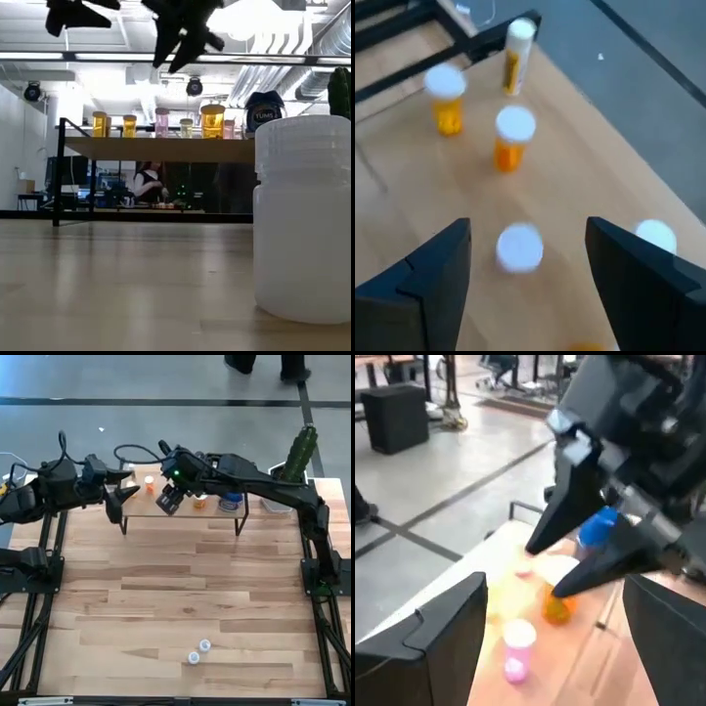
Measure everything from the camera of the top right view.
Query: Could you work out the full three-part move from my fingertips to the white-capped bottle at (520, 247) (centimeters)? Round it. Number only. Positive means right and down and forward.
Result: 0, 4, 6
